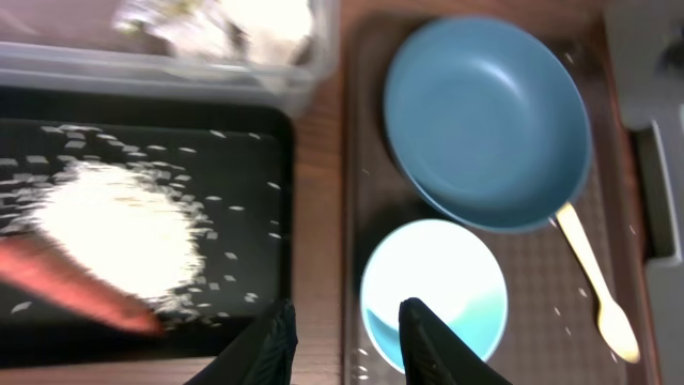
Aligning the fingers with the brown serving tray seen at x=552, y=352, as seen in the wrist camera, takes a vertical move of 20.7 cm down.
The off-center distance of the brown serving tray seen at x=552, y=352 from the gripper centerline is 19.7 cm to the right.
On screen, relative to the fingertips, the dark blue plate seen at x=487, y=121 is higher.
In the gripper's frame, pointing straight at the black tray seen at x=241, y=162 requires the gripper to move down.
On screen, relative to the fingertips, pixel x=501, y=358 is lower.
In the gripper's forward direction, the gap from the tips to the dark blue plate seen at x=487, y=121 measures 28.7 cm.
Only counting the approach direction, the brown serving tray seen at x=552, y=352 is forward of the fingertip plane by 15.6 cm.
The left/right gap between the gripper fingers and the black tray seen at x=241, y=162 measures 9.1 cm to the left.
